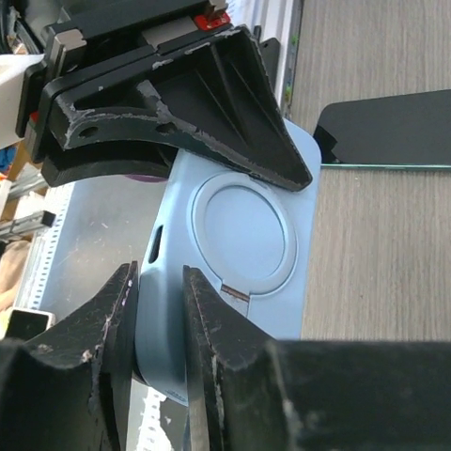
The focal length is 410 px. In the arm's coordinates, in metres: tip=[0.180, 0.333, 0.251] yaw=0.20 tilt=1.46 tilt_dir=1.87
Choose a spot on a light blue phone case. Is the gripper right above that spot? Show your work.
Light blue phone case: at (241, 235)
Going straight down, the gripper lands at: (160, 272)
Error right in the picture ≈ 0.014 m
Error up in the picture ≈ 0.025 m
Picture right, in the arm's axes = (cos(yaw), sin(yaw)) = (cos(0.20), sin(0.20)) = (0.980, 0.199)
Picture up, in the arm's axes = (-sin(yaw), cos(yaw)) = (-0.199, 0.980)
Move = error right × picture right + error up × picture up = 0.014 × (0.980, 0.199) + 0.025 × (-0.199, 0.980) = (0.009, 0.027) m
Goal = tip + move = (0.180, 0.333) + (0.009, 0.027) = (0.189, 0.360) m
Distance to move = √(0.009² + 0.027²) = 0.028 m
Lined up (within 0.02 m)? 0.028 ≥ 0.02, so no
